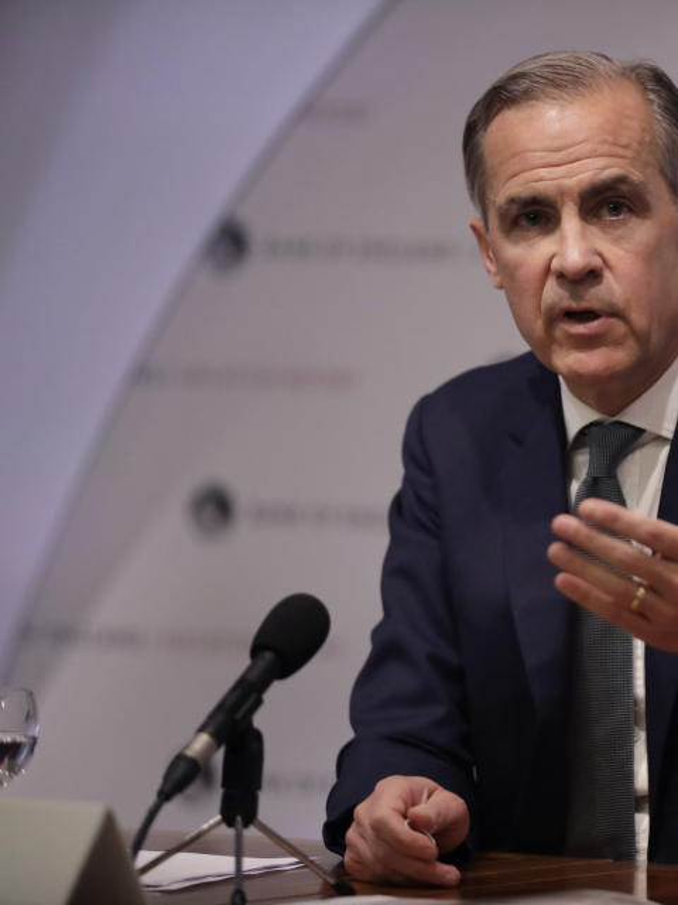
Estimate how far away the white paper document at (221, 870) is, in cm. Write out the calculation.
Opposite edges: (139, 861), (297, 861)
Physical size across the view ≈ 11.0 cm
Apparent size = 297 - 139 = 158 px
Focal length ≈ 5540 px
Depth = focal length × physical size / apparent size = 5540 × 11.0 / 158 = 385.7 cm
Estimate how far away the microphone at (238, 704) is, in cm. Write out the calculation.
Opposite edges: (319, 598), (159, 801)
Physical size across the view ≈ 17.2 cm
Apparent size = √((319 - 159)² + (801 - 598)²) = 258 px
Depth = focal length × physical size / apparent size = 5540 × 17.2 / 258 = 369.3 cm
